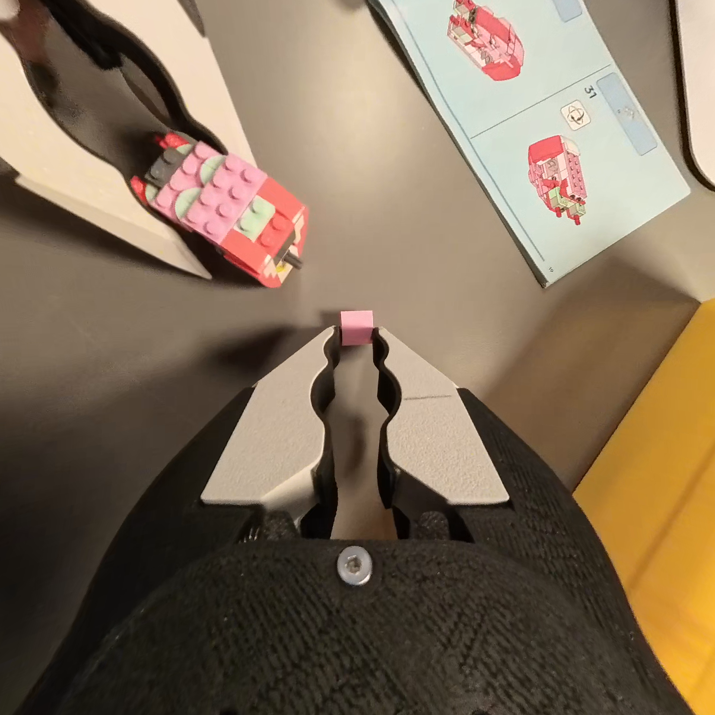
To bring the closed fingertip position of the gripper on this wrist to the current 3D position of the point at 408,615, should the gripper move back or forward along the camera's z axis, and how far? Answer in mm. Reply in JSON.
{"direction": "back", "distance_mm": 109}

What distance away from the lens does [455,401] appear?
0.090 meters

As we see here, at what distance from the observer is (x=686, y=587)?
0.099m

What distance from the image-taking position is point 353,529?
0.151 m

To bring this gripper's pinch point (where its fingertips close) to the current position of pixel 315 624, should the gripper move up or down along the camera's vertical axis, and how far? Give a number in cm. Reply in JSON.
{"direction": "down", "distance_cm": 5.2}

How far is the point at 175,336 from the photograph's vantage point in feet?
0.479

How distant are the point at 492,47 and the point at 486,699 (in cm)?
27.5

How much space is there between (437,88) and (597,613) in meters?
0.231

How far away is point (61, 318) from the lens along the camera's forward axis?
140 mm

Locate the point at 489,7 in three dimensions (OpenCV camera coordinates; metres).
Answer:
(0.078, -0.208, 0.178)

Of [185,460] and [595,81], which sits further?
[595,81]

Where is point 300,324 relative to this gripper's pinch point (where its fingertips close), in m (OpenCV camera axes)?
(-0.029, -0.003, 0.001)

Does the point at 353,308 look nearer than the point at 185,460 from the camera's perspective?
No

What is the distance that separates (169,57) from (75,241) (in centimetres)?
9.3

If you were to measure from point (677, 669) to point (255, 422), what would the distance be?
0.142 meters

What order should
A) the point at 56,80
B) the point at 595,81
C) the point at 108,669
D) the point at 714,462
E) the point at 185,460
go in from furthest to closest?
1. the point at 595,81
2. the point at 56,80
3. the point at 714,462
4. the point at 185,460
5. the point at 108,669

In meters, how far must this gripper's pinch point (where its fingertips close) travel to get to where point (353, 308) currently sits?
0.014

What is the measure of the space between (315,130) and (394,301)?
10.2 cm

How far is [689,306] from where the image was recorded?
18.8 centimetres

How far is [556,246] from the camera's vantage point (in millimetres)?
176

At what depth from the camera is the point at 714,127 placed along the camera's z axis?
0.195 meters

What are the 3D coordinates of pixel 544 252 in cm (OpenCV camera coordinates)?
(10.9, -6.1, 17.5)

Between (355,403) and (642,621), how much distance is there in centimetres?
13.0

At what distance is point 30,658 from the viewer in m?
0.129

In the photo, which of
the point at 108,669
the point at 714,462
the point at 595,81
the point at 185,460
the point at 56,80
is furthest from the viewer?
the point at 595,81

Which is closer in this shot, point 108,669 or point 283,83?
point 108,669

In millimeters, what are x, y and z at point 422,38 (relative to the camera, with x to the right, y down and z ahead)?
(37, -180, 170)
